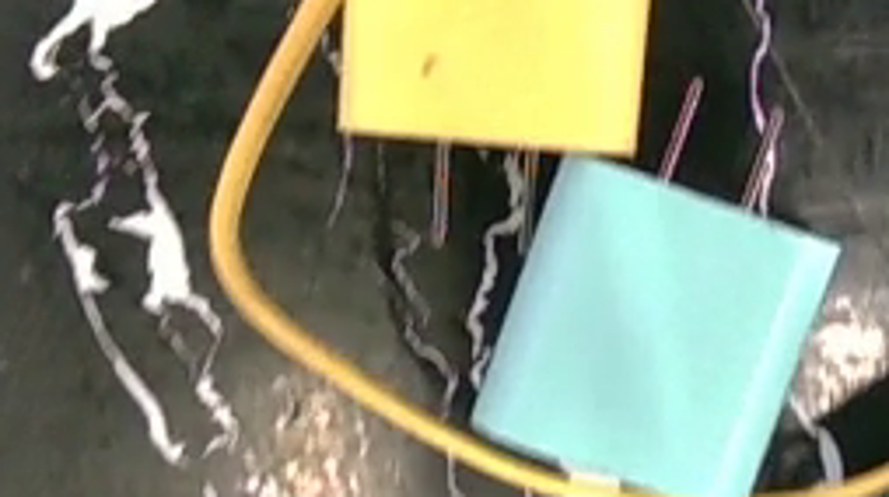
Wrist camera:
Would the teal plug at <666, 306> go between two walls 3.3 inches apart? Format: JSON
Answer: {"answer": true}
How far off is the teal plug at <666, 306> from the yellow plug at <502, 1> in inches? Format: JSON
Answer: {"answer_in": 1.9}
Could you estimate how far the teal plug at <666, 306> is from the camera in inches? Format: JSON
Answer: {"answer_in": 7.7}
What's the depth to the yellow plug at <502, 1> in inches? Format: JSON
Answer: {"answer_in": 7.2}
